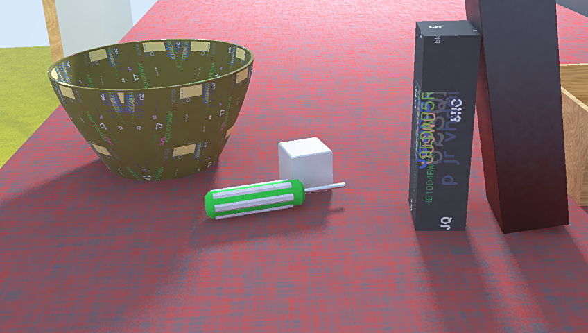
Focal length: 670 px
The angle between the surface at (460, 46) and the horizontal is 90°.
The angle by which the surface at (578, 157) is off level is 90°.
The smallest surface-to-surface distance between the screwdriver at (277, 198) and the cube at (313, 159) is 4 mm.
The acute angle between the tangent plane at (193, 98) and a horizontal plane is 77°.
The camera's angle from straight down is 67°.
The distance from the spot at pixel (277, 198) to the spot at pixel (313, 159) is 46 mm.
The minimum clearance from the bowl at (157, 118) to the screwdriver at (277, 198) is 59 mm.
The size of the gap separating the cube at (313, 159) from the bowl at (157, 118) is 48 mm.
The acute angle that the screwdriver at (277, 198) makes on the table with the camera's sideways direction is 16°.
